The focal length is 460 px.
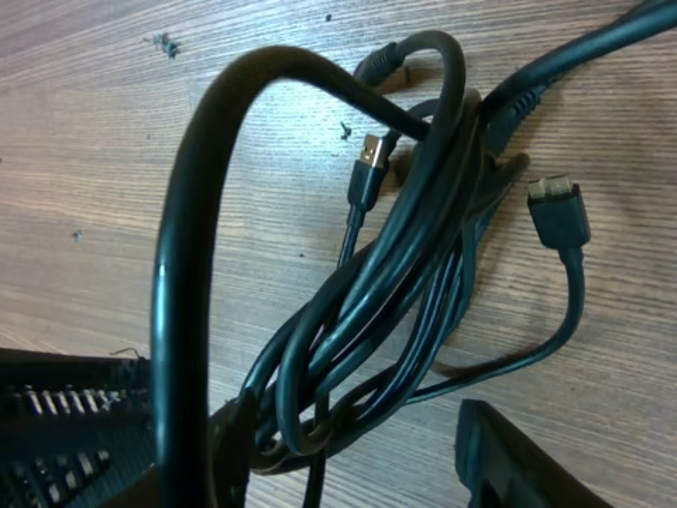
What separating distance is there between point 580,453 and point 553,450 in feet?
0.037

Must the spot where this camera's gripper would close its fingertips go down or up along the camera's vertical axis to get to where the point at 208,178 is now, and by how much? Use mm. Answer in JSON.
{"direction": "up", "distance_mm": 45}

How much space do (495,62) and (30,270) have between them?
0.425 m

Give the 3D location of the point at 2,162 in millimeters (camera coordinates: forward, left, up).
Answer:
(414, 296, 80)

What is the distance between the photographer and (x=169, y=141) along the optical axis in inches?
11.70

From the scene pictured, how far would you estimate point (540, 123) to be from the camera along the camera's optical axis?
0.182 metres

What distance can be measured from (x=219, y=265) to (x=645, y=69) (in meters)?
0.242

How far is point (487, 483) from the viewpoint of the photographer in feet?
0.254

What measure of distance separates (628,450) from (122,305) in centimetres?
33.8

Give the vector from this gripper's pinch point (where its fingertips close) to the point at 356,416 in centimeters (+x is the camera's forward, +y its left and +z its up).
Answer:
(9.9, -0.3, -3.4)

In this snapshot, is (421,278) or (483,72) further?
(483,72)

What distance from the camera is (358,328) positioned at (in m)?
0.139

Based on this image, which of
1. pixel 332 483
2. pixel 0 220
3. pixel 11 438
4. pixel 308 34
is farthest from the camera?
pixel 0 220

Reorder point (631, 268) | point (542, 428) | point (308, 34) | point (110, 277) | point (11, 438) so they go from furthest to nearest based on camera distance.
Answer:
point (110, 277) → point (308, 34) → point (542, 428) → point (631, 268) → point (11, 438)

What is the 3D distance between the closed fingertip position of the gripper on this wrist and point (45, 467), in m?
0.097

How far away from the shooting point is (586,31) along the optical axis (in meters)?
0.169

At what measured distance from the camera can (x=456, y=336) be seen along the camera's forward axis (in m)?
0.218

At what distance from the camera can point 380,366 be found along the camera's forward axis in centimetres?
24.3

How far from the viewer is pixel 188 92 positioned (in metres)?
0.281

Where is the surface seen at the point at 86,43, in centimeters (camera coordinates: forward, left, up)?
(32.3, 17.4, 14.7)

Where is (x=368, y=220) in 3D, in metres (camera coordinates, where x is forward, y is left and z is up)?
(0.231, -0.016, 0.017)

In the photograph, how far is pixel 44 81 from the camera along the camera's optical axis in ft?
1.177

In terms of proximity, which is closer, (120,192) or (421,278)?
(421,278)

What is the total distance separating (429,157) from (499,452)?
85 millimetres

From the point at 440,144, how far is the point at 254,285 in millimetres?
177

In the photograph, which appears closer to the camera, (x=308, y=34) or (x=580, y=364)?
(x=580, y=364)

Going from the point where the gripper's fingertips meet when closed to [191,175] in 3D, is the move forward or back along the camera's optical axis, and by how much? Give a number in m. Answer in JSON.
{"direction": "back", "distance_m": 0.031}
